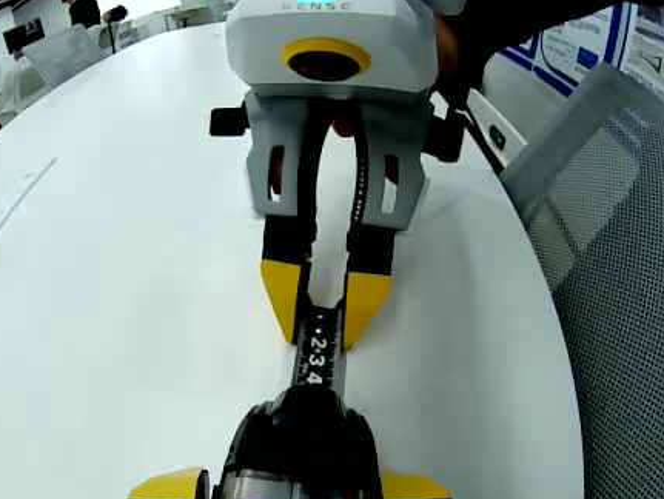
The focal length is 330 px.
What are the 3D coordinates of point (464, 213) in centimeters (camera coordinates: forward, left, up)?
(27.2, -11.6, 3.5)

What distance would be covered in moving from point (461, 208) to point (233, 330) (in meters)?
0.21

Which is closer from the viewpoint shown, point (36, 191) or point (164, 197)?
point (164, 197)

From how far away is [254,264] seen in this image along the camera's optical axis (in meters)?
0.22

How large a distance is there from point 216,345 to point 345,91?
0.15 m

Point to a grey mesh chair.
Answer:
(660, 308)

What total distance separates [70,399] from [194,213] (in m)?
0.17

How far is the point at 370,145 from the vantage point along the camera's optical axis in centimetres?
14.8

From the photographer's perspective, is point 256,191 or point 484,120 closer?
point 256,191

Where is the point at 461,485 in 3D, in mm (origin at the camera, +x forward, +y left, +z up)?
(125, -70, -114)

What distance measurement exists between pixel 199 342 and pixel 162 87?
569mm

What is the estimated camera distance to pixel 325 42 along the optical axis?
9.0 centimetres

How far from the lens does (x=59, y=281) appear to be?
19.8 centimetres

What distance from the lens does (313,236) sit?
0.552ft

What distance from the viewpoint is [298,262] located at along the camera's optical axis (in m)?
0.16

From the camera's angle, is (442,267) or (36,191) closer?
(442,267)

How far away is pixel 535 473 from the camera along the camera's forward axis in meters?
0.13

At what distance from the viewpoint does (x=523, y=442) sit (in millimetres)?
141
